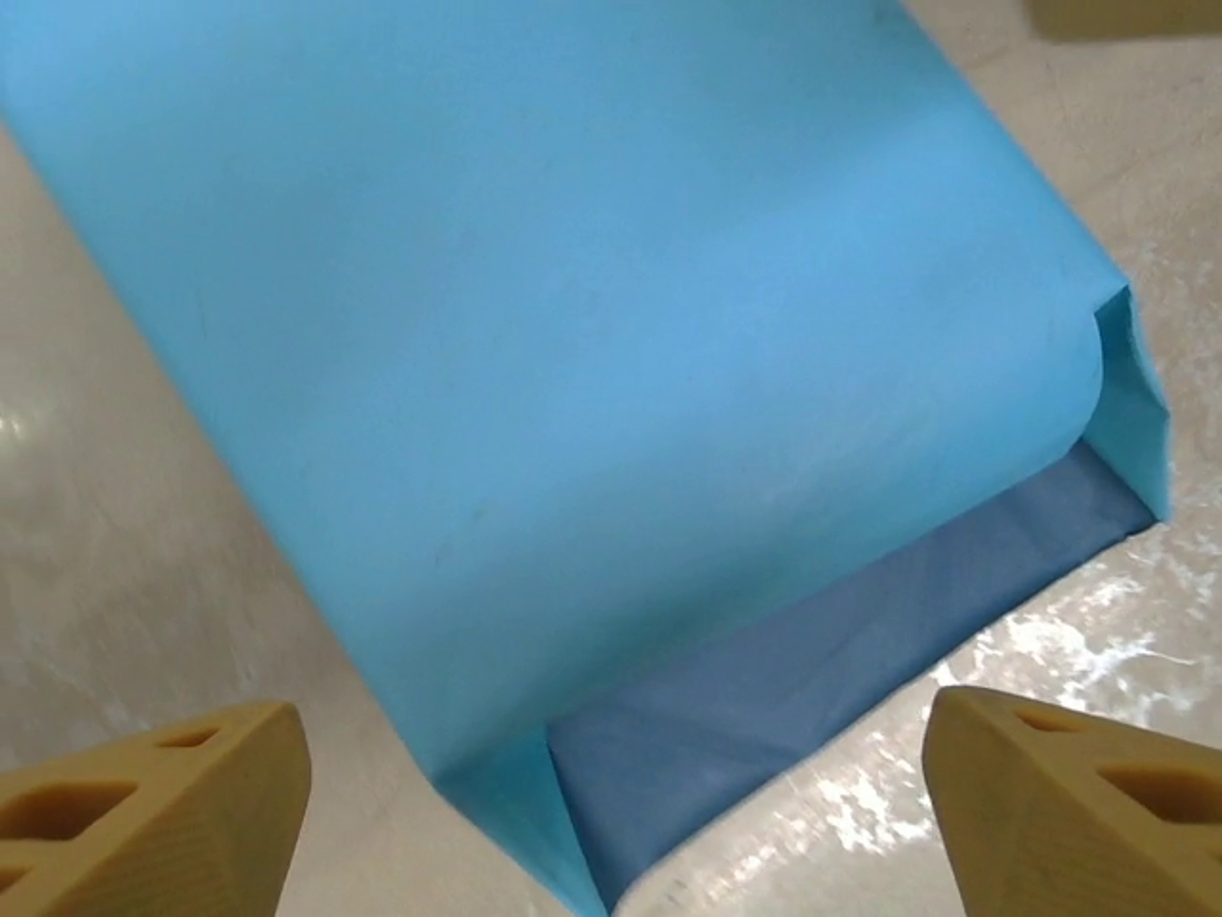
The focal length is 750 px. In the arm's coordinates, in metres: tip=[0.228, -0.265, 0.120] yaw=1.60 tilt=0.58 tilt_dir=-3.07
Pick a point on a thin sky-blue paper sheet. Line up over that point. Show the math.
Thin sky-blue paper sheet: pixel (587, 325)
Going straight down, the gripper lands at: (614, 675)
Offset right in the image ≈ -0.005 m
Offset up in the image ≈ 0.061 m
Image right, in the arm's axes = (cos(yaw), sin(yaw)) = (cos(1.60), sin(1.60)) = (-0.029, 1.000)
Image up, in the arm's axes = (-sin(yaw), cos(yaw)) = (-1.000, -0.029)
Move = offset right × image right + offset up × image up = -0.005 × (-0.029, 1.000) + 0.061 × (-1.000, -0.029) = (-0.061, -0.007) m
Target = tip + move = (0.228, -0.265) + (-0.061, -0.007) = (0.167, -0.272) m
Distance to move = √((-0.061)² + (-0.007)²) = 0.061 m
Lined up already (within 0.02 m)? 0.061 ≥ 0.02, so no
